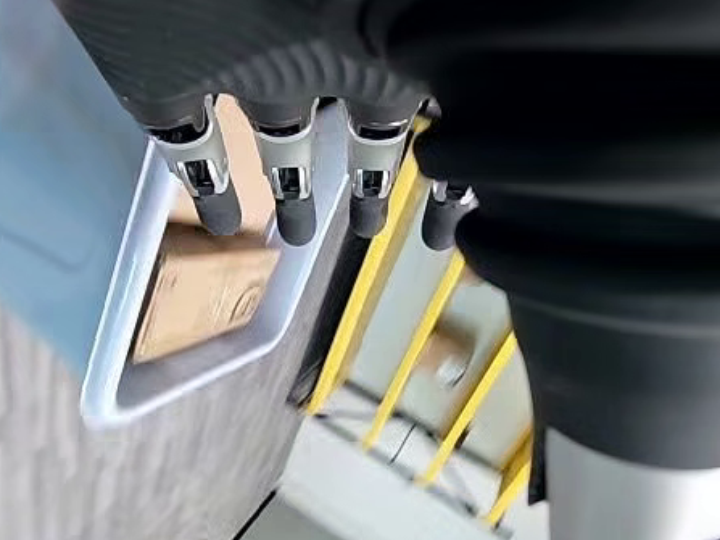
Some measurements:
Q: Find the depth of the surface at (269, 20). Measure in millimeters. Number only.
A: 72
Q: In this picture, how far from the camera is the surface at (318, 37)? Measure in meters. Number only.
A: 0.073
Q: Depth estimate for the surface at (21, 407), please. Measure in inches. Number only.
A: 36.8
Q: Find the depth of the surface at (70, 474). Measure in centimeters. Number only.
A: 115.1
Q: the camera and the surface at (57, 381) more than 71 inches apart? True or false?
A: False.
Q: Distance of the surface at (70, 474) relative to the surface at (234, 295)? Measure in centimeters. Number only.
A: 89.9
